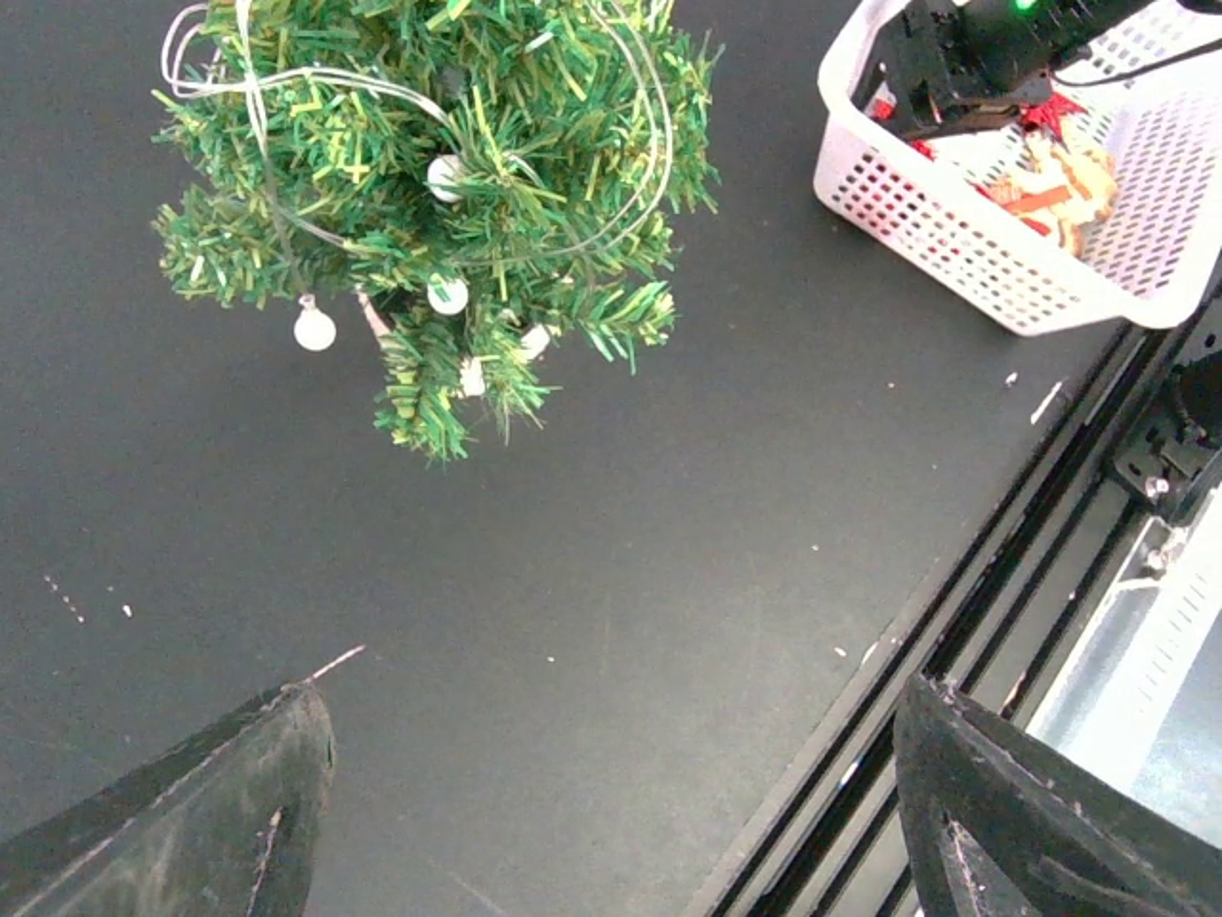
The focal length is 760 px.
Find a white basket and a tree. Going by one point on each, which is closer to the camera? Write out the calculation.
White basket: at (1142, 272), depth: about 48.6 cm
Tree: at (472, 157), depth: about 22.7 cm
Comparison: 22.7 < 48.6
Closer: tree
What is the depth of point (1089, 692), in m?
0.465
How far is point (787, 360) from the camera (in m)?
0.494
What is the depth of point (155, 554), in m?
0.384
